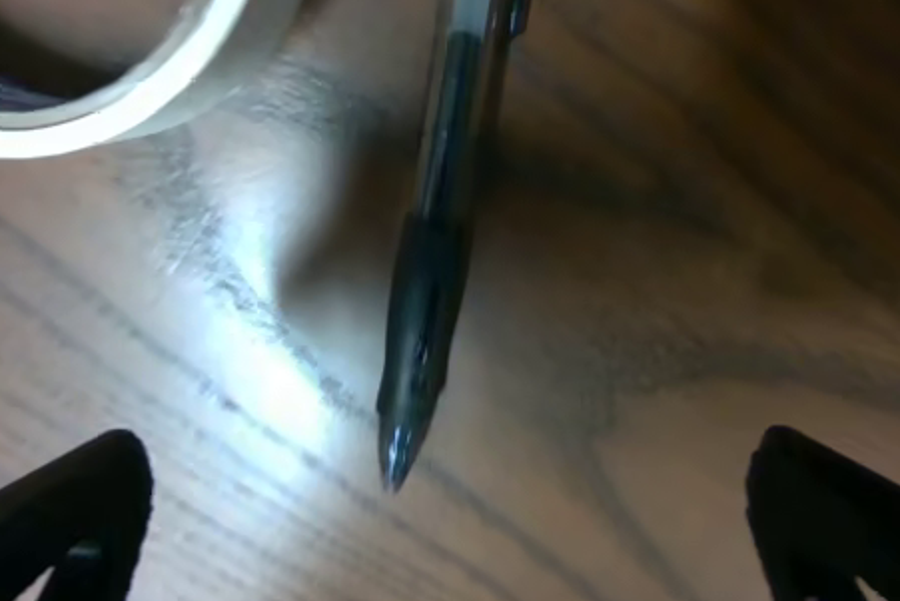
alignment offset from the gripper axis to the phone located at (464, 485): no phone in view
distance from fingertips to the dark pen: 4.8 centimetres
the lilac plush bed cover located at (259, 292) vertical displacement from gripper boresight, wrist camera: not found
